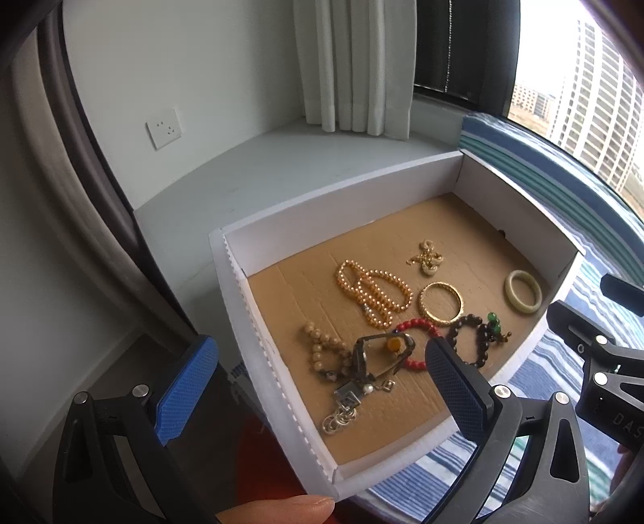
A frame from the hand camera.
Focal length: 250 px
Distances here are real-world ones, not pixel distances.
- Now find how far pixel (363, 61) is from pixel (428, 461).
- 82.5cm
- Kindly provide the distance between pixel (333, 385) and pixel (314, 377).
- 2.4cm
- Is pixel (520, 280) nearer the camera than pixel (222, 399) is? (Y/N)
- Y
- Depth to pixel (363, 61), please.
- 49.2cm
